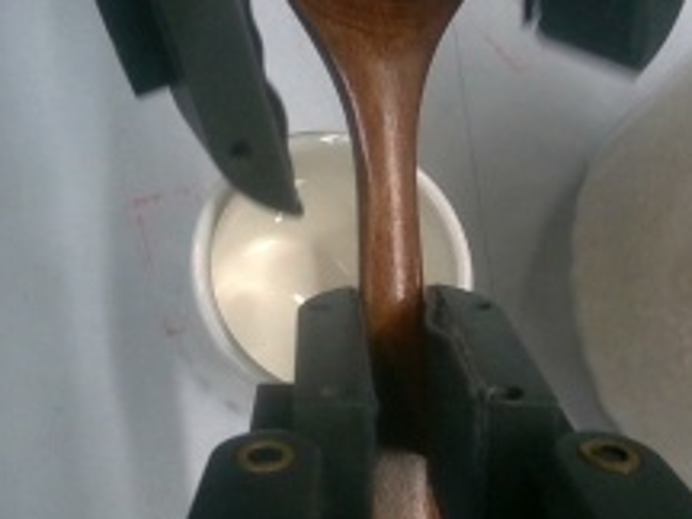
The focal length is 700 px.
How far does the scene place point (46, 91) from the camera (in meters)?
0.218

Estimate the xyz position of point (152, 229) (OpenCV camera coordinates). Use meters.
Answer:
(-0.060, -0.009, 0.215)

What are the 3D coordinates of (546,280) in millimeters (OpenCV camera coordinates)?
(70, 8, 245)

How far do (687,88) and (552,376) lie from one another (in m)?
0.098

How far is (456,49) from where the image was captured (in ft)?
0.866

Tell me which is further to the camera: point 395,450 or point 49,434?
point 49,434

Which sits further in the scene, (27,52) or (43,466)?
(27,52)

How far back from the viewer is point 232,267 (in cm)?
21.0

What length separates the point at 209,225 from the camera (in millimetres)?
149

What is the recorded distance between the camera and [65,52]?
0.732 ft

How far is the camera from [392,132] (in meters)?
0.097

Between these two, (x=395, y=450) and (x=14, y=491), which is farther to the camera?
(x=14, y=491)

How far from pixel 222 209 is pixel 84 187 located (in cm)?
8.1

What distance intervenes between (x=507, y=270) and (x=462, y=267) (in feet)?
0.286

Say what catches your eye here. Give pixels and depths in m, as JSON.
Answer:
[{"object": "cup", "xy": [273, 264], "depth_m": 0.214}]

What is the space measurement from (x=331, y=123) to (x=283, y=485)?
0.191 m

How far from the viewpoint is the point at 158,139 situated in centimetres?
22.3

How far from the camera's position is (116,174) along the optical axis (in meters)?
0.216
